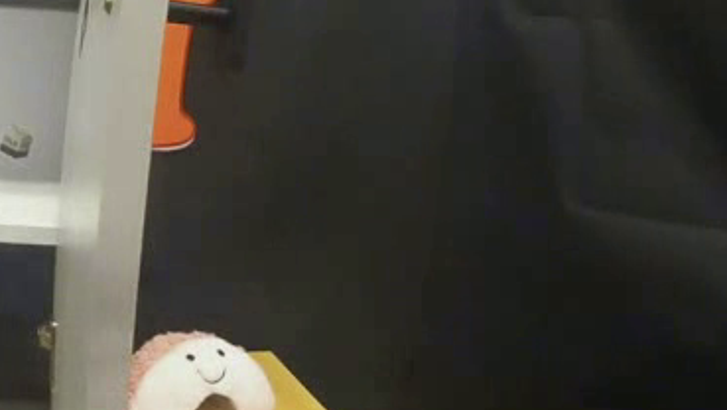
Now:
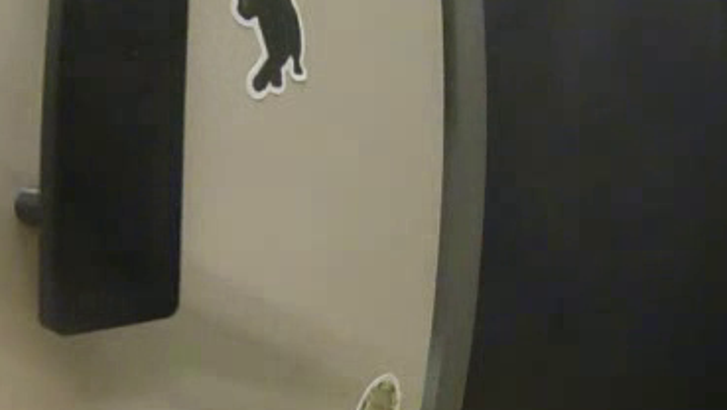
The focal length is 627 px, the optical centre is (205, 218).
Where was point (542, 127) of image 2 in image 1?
[266, 39]
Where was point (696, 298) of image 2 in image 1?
[407, 199]
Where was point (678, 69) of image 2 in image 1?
[408, 3]
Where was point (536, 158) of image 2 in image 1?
[257, 65]
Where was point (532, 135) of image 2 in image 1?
[255, 45]
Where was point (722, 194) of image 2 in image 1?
[438, 112]
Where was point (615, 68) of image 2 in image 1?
out of view
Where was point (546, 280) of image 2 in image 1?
[259, 170]
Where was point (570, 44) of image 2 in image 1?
out of view
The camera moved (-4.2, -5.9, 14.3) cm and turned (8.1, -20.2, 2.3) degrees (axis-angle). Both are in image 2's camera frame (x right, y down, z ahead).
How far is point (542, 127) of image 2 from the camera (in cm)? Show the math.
Same point in image 1: (266, 39)
Lens distortion: too large to triangulate
Depth ~ 77.0 cm
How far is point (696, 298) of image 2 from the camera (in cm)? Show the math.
Same point in image 1: (407, 199)
Lens distortion: too large to triangulate
Depth ~ 74.3 cm
